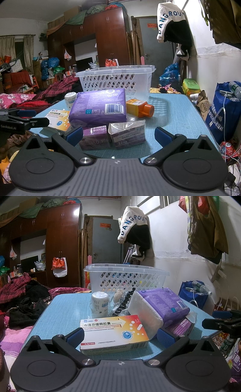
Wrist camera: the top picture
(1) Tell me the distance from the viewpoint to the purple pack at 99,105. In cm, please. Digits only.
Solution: 22.1
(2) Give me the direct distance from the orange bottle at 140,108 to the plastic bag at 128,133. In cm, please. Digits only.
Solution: 11.2
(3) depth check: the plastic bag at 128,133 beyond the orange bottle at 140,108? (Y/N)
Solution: N
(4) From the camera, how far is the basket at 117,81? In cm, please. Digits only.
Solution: 33.8
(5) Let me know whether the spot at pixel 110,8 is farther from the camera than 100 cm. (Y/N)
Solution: Y
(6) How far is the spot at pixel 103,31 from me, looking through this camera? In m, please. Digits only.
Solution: 2.297
